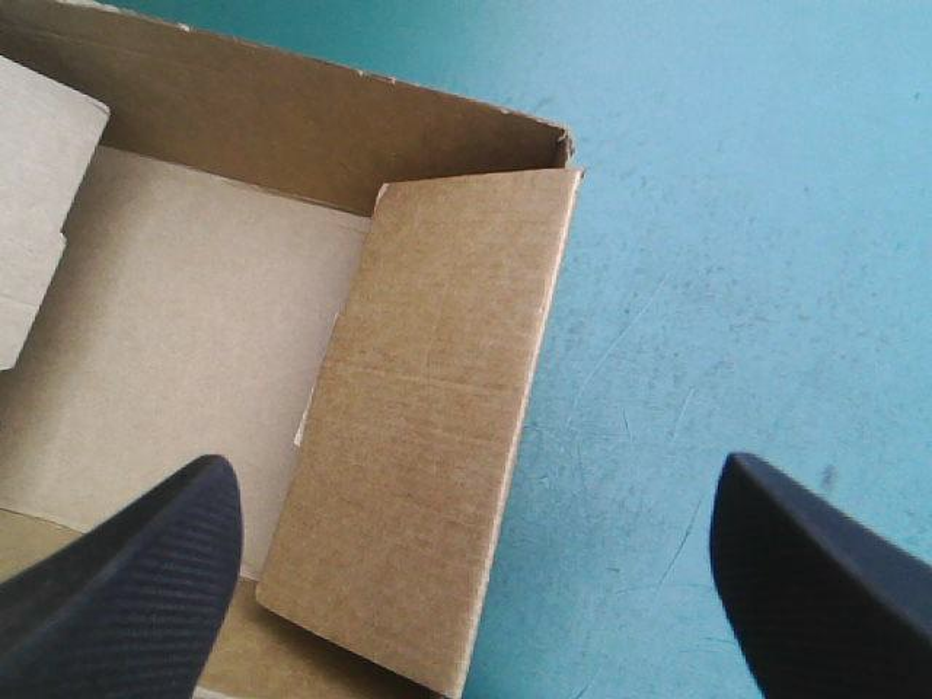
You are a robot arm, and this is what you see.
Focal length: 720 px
Give the along-axis distance from the fingertip plane to the smooth teal-green cover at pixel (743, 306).
Options: 237 millimeters | 360 millimeters | 546 millimeters
237 millimeters

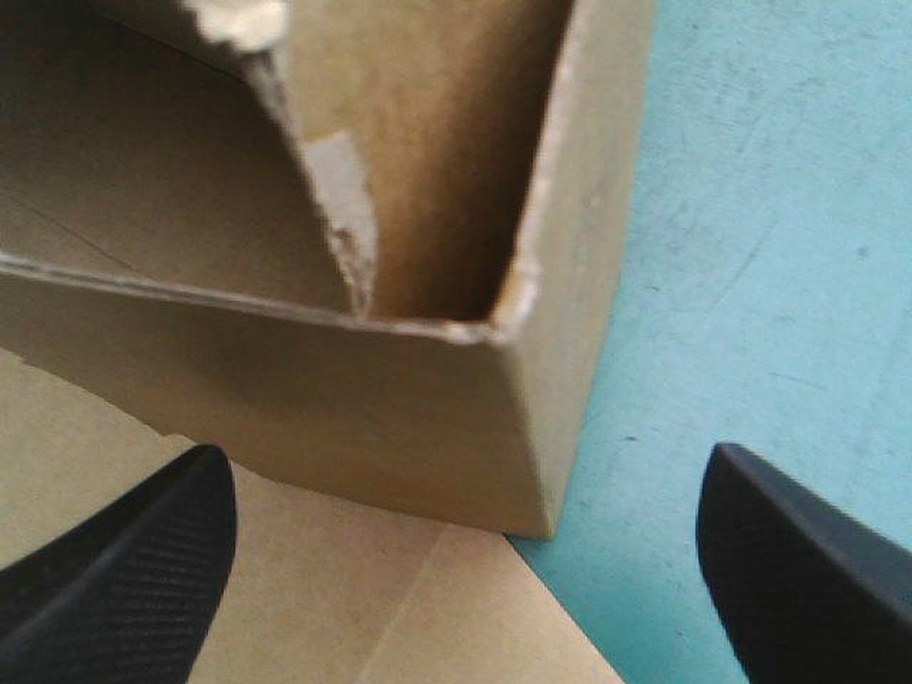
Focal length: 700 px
Give the along-axis distance from the fingertip plane to the smooth teal-green cover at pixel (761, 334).
Options: 50 millimeters | 32 millimeters | 79 millimeters | 124 millimeters
124 millimeters

